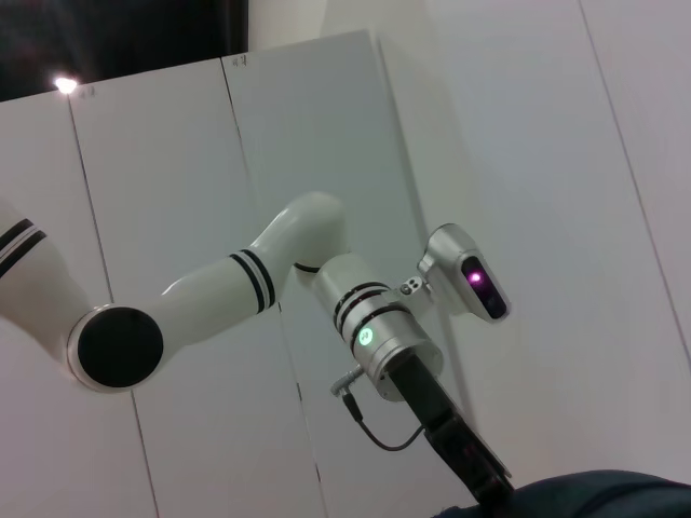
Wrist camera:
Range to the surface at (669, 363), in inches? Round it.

around 29 inches

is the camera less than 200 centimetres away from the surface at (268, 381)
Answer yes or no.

yes

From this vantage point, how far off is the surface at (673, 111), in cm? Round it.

around 64 centimetres

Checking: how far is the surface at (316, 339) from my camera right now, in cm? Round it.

around 149 centimetres

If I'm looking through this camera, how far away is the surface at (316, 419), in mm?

around 1482 millimetres

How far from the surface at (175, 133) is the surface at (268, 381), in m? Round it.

around 0.61 metres

